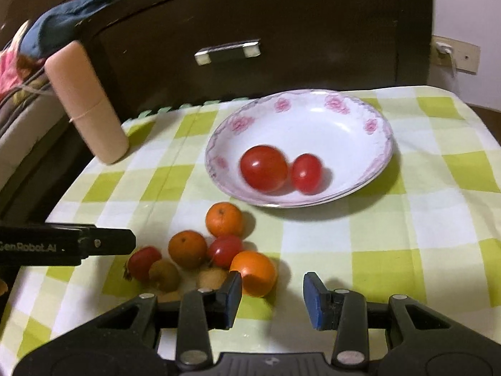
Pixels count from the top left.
Could you check which is nearer to the camera, the round tomato at (x=264, y=167) or the floral plate at (x=334, y=126)? Tell me briefly.
Looks like the round tomato.
Is the round tomato at (x=264, y=167)'s width under 5 cm?
yes
